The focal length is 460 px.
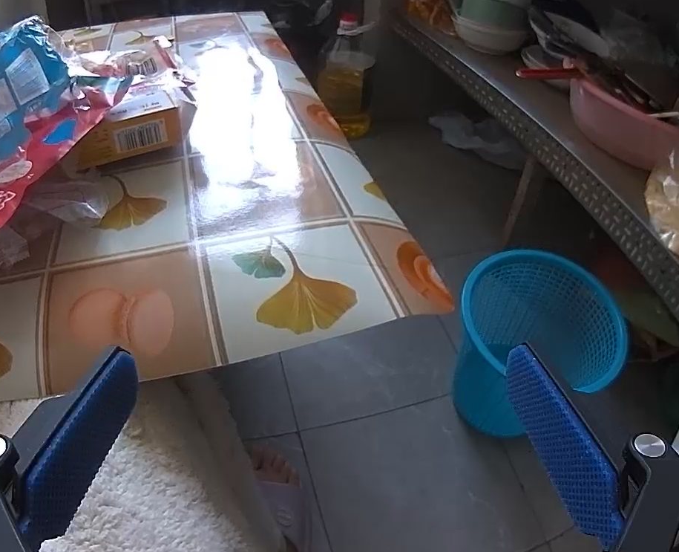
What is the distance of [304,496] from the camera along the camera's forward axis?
57.2cm

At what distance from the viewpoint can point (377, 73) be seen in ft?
3.795

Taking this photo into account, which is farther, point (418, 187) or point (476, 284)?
point (418, 187)

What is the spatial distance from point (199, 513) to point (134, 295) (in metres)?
0.119

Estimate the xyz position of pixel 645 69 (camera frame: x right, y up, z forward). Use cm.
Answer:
(49.4, 31.2, 55.4)

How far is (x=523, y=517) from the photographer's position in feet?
1.888

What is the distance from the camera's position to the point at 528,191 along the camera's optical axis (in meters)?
0.744

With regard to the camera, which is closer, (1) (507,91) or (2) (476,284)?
(2) (476,284)

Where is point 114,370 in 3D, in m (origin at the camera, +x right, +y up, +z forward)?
(-0.053, -0.024, 0.099)

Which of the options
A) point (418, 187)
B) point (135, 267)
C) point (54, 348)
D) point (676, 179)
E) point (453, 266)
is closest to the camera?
point (54, 348)

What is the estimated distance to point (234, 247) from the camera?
0.260m

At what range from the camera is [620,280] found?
0.720m

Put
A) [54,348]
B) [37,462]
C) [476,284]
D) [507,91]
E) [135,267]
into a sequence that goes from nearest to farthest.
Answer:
[37,462] < [54,348] < [135,267] < [476,284] < [507,91]

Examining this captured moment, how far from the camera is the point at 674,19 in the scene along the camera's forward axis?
615mm

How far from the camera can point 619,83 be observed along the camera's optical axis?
0.537 m

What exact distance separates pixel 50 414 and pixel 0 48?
0.288 meters

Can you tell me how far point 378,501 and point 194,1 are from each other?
1572mm

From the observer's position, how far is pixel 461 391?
25.86 inches

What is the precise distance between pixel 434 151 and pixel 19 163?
112.9cm

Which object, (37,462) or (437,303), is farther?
(437,303)

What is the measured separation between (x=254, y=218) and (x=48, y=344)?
5.69 inches

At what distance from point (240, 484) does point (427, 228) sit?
76.0 cm

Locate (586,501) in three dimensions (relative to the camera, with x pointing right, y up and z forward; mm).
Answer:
(46, -43, 69)
